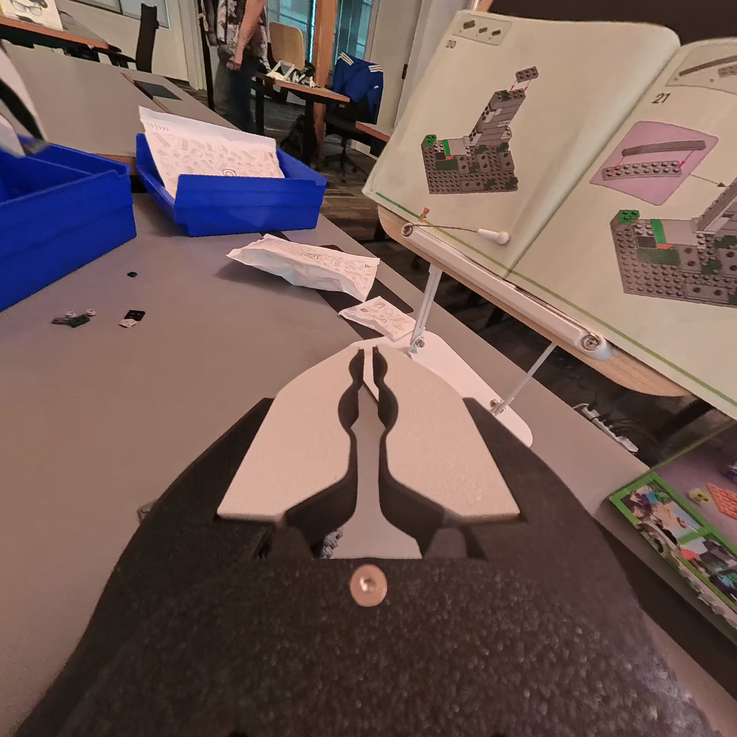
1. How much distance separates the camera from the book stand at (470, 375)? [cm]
43.6 centimetres
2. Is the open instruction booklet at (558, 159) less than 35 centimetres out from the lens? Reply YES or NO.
YES
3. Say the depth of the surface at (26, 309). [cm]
34.5 centimetres
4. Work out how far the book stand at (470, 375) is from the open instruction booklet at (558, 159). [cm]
26.0 centimetres
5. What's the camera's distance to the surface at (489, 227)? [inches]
10.8 inches
